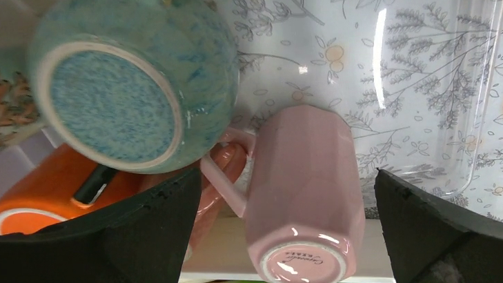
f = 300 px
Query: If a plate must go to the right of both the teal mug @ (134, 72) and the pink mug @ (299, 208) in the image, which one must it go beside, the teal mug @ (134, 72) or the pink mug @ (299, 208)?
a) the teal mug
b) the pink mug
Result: b) the pink mug
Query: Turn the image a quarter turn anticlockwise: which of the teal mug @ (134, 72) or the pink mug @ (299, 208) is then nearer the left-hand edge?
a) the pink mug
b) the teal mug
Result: b) the teal mug
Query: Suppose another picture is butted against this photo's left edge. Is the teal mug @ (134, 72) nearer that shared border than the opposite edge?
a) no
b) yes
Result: b) yes
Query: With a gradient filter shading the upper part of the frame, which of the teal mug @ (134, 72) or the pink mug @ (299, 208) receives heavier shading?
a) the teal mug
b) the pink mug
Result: a) the teal mug
